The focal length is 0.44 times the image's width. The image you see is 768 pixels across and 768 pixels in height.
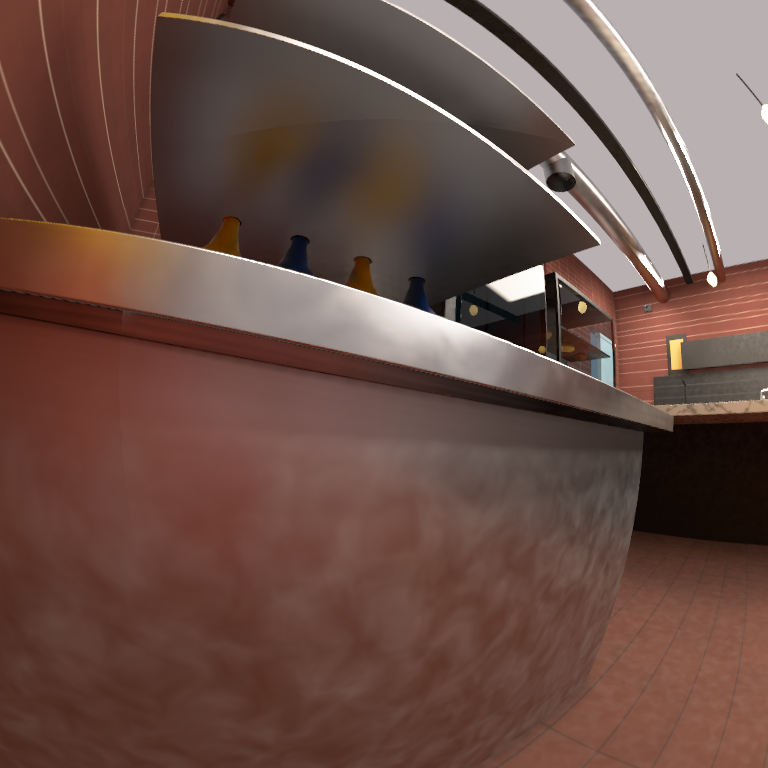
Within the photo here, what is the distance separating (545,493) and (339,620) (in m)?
0.296

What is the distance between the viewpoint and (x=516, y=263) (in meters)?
0.944

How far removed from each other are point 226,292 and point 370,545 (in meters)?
0.219

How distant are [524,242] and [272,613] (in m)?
0.963

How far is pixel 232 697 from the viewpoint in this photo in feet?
0.580

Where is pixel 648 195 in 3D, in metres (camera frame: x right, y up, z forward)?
(2.593, 1.848, 2.212)

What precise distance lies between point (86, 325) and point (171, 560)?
0.545ft

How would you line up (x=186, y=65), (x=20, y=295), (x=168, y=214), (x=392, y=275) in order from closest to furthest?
(x=20, y=295)
(x=186, y=65)
(x=168, y=214)
(x=392, y=275)

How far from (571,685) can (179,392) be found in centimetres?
97.5

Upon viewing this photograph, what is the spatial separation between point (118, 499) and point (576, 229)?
98.2 cm

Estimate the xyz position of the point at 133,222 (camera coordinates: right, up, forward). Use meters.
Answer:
(-1.445, 0.931, 1.409)

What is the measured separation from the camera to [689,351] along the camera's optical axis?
3.322 meters

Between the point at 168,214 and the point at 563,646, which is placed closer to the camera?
the point at 563,646

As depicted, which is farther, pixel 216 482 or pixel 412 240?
pixel 412 240

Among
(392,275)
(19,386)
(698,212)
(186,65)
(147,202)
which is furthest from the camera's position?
(698,212)

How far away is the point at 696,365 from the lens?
3.213 metres

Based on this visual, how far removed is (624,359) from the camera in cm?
434.7

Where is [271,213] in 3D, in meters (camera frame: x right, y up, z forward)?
(-0.308, 0.467, 0.807)

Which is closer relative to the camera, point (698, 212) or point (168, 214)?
point (168, 214)

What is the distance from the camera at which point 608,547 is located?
0.517 metres

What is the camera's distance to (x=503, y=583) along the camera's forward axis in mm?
341

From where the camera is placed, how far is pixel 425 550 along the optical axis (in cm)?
28.5

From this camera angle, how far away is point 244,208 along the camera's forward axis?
779mm
